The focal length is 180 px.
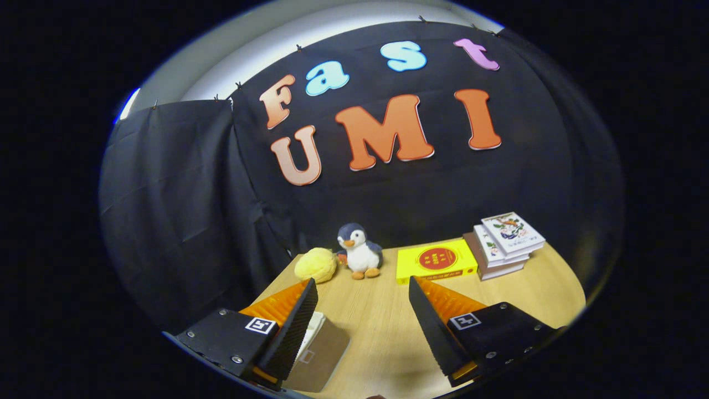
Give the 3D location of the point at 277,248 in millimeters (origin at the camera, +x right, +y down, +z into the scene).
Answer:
(-535, 308, 1056)

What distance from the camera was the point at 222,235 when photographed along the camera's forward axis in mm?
819

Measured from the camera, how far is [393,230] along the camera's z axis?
0.81 m

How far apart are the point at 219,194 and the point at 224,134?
503 mm

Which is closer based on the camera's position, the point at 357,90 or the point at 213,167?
the point at 357,90

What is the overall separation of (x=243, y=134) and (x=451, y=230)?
1404 mm

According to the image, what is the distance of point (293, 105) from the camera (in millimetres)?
769

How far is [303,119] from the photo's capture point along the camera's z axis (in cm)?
77.9

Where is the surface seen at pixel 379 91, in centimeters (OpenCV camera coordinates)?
(7.9, -54.9, 60.7)

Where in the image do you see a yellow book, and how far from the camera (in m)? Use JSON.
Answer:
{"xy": [436, 261], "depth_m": 0.523}

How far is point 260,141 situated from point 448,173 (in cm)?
105.4

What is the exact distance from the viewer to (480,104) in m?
0.48

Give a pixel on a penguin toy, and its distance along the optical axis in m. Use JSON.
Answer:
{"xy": [359, 251], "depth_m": 0.606}

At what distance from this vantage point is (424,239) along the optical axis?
0.77 m

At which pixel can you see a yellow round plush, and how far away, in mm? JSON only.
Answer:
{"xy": [316, 265], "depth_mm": 599}

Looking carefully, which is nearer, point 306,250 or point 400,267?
point 400,267

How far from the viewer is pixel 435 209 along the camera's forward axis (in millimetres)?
707

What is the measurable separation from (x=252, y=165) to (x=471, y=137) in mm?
1227

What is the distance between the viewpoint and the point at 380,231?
2.745 ft
